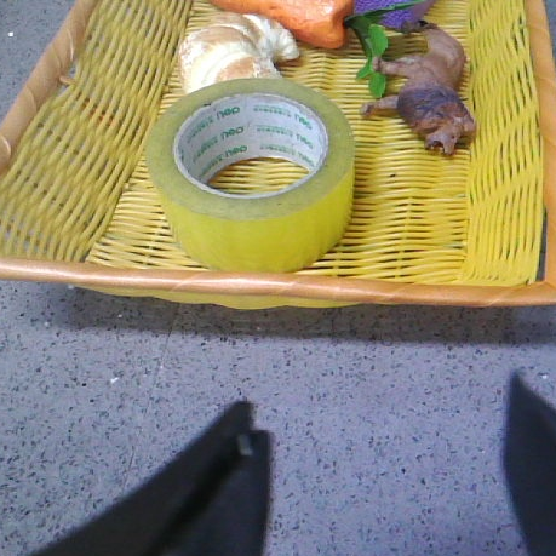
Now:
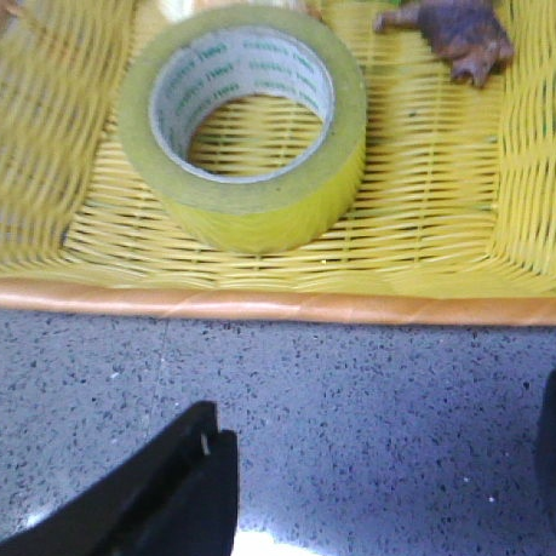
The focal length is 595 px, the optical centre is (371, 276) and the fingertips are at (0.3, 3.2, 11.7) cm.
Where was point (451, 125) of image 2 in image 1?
[425, 184]
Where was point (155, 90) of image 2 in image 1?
[179, 133]
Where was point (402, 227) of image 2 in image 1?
[385, 259]
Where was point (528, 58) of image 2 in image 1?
[488, 132]
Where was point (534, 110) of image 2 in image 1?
[494, 166]
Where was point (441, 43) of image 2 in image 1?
[416, 118]
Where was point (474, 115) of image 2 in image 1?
[445, 177]
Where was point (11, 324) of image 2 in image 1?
[23, 335]
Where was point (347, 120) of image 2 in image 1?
[338, 157]
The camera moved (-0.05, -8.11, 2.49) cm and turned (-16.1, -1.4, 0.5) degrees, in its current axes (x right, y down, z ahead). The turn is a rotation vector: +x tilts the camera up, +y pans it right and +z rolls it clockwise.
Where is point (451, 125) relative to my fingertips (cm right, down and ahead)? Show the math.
In image 1: (425, 184)
Lens distortion: small
With the camera's turn undone = (425, 184) rotated by (16.1, 1.4, -0.5) degrees = (444, -1)
Disparity in y = -1 - 125 = -126 px
Pixels from centre = -1 - 276 = -277 px
Depth = (focal length × move down - pixels from centre × move ahead) / disparity = (595 × (-8.11) - (-277) × 2.49) / (-126) = (-4825.45 - (-689.73)) / (-126) = -4135.72 / (-126) = 32.8 cm
Right of the camera = (x - centre x) × depth / focal length = (451 - 371) × 32.8 / 595 = 4.4 cm
Down from the camera = (y - centre y) × depth / focal length = (125 - 276) × 32.8 / 595 = -8.3 cm
From the fingertips = (right, down, depth) - fingertips = (4.4, -8.3, 32.8) - (0.3, 3.2, 11.7) = (4.1, -11.5, 21.1) cm
Would closing now pinch that exact spot? no
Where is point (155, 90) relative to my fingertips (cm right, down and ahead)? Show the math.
In image 1: (179, 133)
Lens distortion: small
With the camera's turn undone = (179, 133) rotated by (16.1, 1.4, -0.5) degrees = (171, -58)
Disparity in y = -58 - 90 = -148 px
Pixels from centre = -58 - 276 = -334 px
Depth = (focal length × move down - pixels from centre × move ahead) / disparity = (595 × (-8.11) - (-334) × 2.49) / (-148) = (-4825.45 - (-831.66)) / (-148) = -3993.79 / (-148) = 27.0 cm
Right of the camera = (x - centre x) × depth / focal length = (155 - 371) × 27.0 / 595 = -9.8 cm
Down from the camera = (y - centre y) × depth / focal length = (90 - 276) × 27.0 / 595 = -8.4 cm
From the fingertips = (right, down, depth) - fingertips = (-9.8, -8.4, 27.0) - (0.3, 3.2, 11.7) = (-10.1, -11.6, 15.3) cm
Would closing now pinch that exact spot? no
